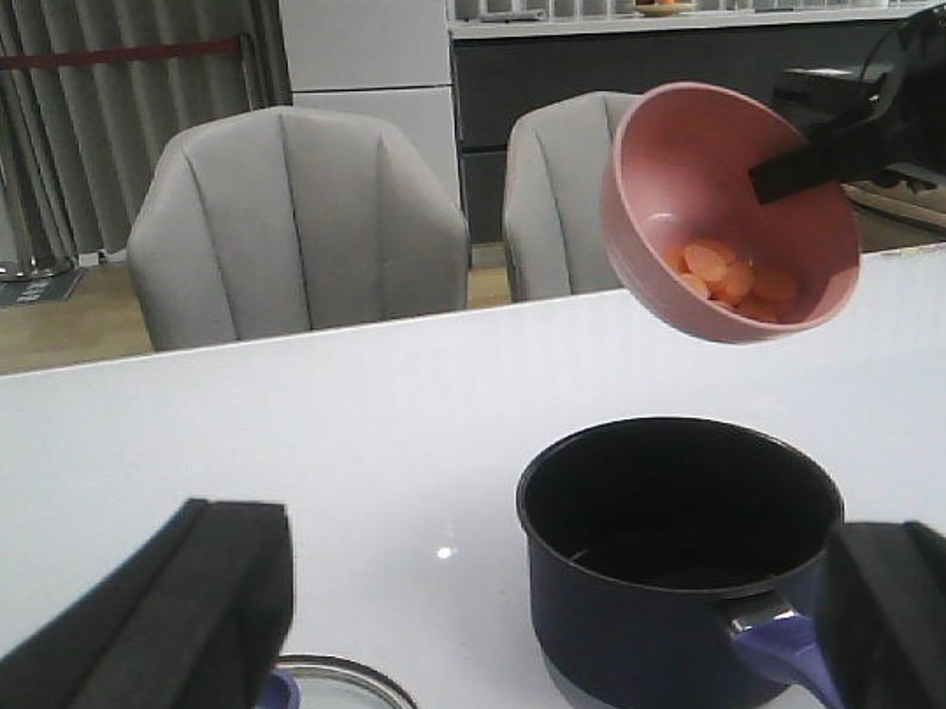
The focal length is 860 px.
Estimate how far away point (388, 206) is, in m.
1.32
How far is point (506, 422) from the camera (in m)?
0.72
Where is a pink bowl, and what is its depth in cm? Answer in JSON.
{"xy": [690, 139], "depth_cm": 43.2}
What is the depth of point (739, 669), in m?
0.40
